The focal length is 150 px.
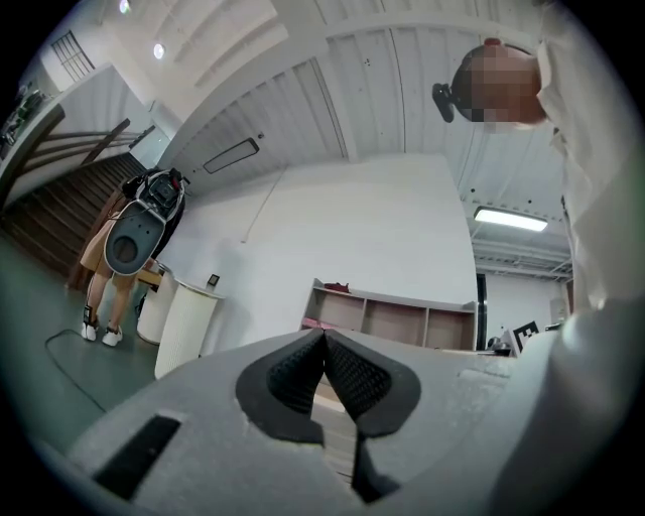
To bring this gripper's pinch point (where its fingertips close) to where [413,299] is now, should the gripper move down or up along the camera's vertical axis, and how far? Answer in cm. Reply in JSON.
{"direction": "down", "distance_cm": 20.1}

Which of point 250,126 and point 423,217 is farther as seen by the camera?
point 250,126

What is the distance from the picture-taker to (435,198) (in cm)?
103.6

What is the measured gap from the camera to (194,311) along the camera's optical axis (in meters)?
0.824

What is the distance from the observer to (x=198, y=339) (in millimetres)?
829

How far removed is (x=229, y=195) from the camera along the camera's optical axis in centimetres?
236.0

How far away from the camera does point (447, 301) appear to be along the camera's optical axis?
2.331 feet

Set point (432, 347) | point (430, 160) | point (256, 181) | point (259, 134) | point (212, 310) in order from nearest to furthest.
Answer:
1. point (432, 347)
2. point (212, 310)
3. point (430, 160)
4. point (259, 134)
5. point (256, 181)

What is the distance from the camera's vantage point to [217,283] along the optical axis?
55.21 inches

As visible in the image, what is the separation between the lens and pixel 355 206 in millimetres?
1259

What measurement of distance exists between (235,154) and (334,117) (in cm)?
128.1

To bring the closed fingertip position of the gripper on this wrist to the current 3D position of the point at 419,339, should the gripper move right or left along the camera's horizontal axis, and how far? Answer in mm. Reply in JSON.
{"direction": "right", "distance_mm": 477}

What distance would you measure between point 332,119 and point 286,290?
5.913ft

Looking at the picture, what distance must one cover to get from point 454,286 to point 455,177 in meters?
1.585

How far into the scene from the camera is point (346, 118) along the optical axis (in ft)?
3.677

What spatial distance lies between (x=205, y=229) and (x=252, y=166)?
4.221 feet

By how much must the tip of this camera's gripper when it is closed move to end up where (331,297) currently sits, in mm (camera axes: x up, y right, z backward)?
(-214, 43, -837)

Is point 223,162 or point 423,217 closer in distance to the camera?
point 423,217

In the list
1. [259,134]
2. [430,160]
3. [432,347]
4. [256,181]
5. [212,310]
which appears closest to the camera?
[432,347]

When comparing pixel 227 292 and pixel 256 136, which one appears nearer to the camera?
pixel 227 292

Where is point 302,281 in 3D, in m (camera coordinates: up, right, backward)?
(-0.187, -0.147, -1.087)

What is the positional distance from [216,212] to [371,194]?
8.046ft

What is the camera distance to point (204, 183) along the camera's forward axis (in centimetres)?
275.1

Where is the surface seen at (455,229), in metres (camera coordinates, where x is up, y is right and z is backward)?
(0.190, 0.938, -0.876)

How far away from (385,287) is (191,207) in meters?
4.612

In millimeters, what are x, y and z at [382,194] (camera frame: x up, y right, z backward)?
(542, 518, -1225)

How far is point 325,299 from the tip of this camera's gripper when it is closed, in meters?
0.874
